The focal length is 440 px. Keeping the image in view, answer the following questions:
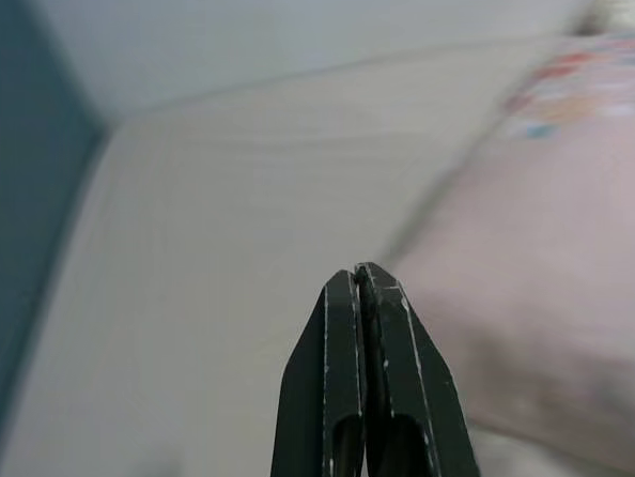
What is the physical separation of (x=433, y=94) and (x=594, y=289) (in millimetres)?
571

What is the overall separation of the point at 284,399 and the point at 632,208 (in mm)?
363

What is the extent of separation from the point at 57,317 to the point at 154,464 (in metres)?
0.25

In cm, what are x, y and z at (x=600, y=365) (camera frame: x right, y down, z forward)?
(19.7, 8.8, 30.2)

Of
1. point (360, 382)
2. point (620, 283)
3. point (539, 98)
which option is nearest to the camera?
point (360, 382)

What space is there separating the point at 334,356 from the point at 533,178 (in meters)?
0.37

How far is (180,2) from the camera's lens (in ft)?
2.67

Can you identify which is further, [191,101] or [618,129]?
[191,101]

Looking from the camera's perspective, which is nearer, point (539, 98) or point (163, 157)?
point (539, 98)

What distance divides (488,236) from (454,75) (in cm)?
57.0

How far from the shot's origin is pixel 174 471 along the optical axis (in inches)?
16.14

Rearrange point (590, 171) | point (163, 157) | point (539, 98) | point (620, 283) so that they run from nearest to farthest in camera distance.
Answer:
point (620, 283)
point (590, 171)
point (539, 98)
point (163, 157)

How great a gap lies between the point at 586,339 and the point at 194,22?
0.84 metres

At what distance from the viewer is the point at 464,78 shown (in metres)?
0.81

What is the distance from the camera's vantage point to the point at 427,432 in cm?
6.3

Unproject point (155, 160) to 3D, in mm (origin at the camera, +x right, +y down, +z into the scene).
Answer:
(-287, -138, 784)

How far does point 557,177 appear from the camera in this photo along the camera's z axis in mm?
372

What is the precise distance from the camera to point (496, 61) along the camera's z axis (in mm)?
843

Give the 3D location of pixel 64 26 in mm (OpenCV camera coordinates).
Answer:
(-463, -389, 808)

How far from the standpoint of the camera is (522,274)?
0.33m

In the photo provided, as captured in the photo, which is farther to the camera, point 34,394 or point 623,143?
point 34,394

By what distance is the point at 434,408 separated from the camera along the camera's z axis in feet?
0.22

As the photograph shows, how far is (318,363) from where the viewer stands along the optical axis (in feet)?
0.25
